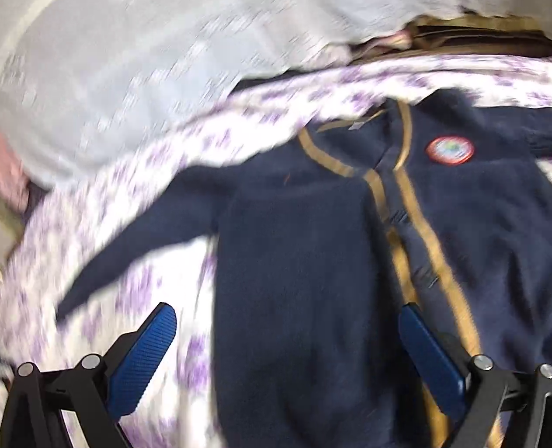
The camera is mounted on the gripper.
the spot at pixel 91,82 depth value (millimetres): 522
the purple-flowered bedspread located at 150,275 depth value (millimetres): 249
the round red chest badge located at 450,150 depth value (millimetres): 232
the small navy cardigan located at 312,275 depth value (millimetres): 190
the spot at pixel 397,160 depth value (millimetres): 248
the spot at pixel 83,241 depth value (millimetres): 393
